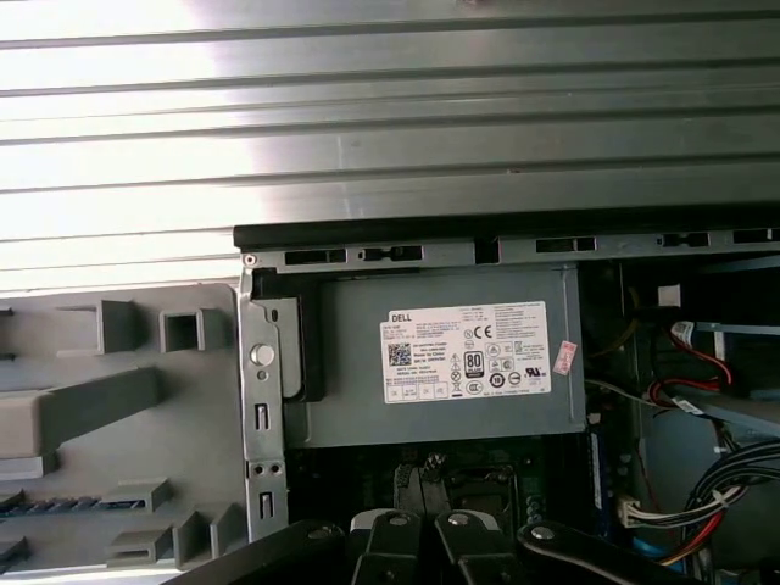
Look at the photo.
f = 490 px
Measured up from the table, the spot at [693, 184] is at 0.0 centimeters.
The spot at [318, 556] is 28.1 centimeters above the table.
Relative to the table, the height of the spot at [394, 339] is 15.3 centimeters.
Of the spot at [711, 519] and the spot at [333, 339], the spot at [333, 339] is higher.
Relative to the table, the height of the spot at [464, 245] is 16.4 centimeters.
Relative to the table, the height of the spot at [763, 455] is 7.1 centimeters.
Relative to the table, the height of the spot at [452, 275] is 15.4 centimeters.
